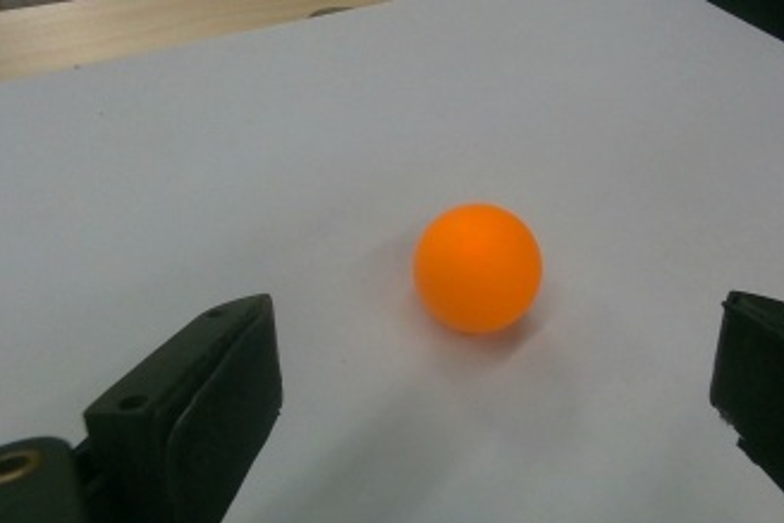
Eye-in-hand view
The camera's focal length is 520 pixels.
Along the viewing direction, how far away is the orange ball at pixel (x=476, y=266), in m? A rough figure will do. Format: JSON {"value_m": 0.15}
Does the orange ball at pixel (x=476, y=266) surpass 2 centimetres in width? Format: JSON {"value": true}
